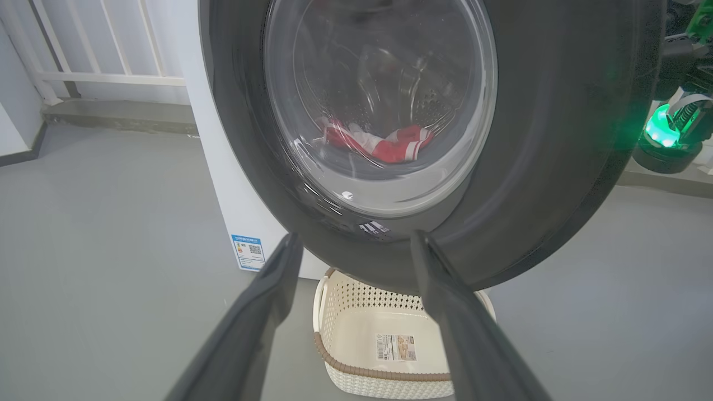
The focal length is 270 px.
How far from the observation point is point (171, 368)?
1.599 ft

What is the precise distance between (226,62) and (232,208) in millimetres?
283

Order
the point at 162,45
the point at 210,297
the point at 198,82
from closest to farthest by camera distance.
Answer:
the point at 198,82, the point at 210,297, the point at 162,45

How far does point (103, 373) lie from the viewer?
46.7 centimetres

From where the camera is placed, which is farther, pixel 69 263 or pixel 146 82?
pixel 146 82

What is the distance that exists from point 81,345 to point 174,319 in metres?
0.172

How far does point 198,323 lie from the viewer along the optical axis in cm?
56.7

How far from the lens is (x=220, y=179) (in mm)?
516

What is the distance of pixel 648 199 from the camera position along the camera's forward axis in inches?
44.03

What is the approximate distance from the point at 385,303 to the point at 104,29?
5.103 ft

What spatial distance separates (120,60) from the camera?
3.866 feet

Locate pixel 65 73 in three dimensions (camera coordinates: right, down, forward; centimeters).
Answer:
(-134.5, -59.5, 122.0)

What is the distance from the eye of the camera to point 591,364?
52.6 centimetres

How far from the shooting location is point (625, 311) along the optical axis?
2.102 ft

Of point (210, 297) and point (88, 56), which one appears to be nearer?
point (210, 297)

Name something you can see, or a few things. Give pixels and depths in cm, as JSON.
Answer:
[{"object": "white railing", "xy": [111, 78], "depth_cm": 122.1}]

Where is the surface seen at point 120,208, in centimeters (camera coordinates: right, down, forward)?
(-76.2, 2.5, 86.2)

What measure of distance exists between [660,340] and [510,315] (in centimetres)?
34.9
